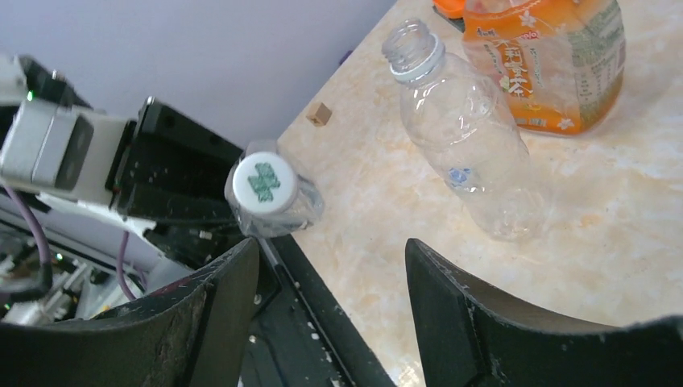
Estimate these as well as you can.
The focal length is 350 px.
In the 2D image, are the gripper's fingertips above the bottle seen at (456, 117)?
no

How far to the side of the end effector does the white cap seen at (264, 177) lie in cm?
left 3.2 cm

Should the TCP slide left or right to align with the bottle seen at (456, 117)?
right

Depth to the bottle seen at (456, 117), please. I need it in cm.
20.5 cm

